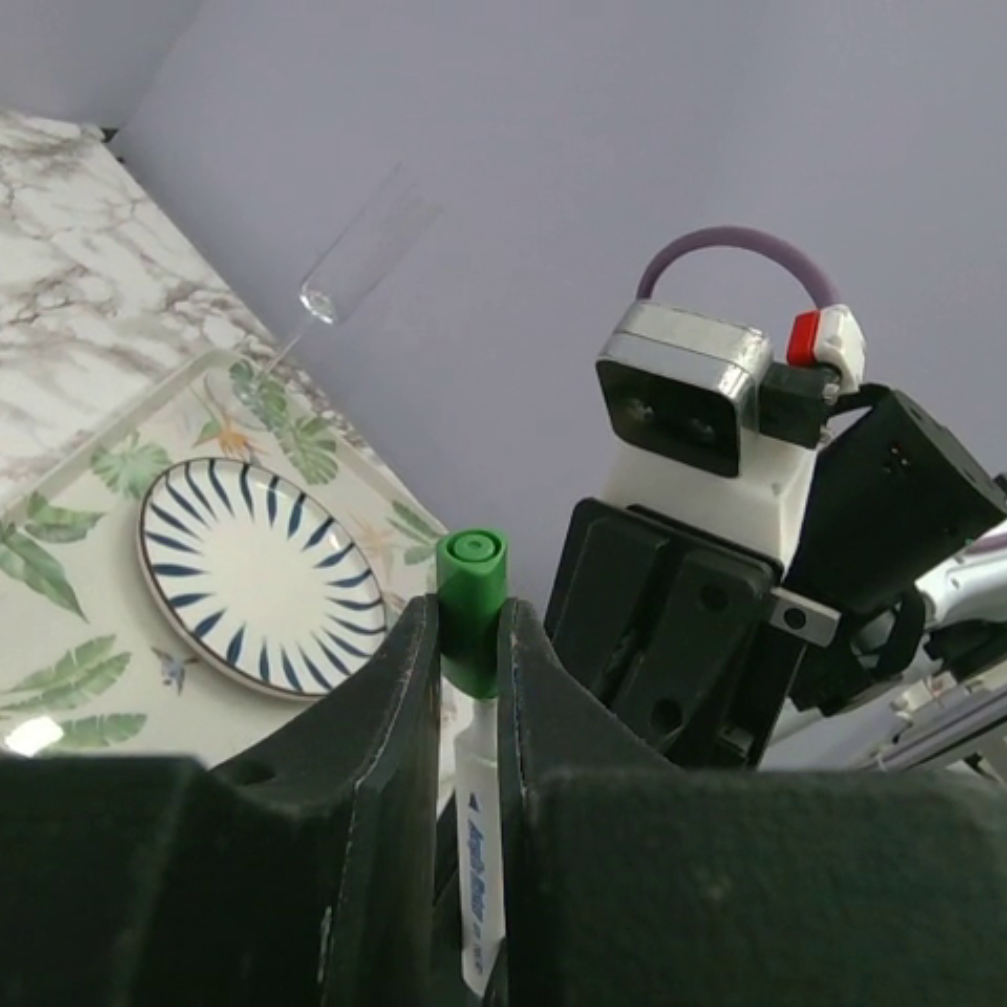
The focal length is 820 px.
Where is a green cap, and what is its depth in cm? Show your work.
Pixel: (473, 556)
Edges: (472, 529), (472, 695)
Size in pixels = 695 - 529 = 166 px
True size ~ 3.0 cm
Distance = focal length * true size / size in pixels = 820 * 3.0 / 166 = 14.8 cm
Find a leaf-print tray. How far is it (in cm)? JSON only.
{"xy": [34, 638], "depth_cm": 44.1}
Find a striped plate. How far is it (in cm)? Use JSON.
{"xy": [263, 582], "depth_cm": 58.5}
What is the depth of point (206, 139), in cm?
87.3
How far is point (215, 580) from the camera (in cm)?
55.1
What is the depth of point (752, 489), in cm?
22.8
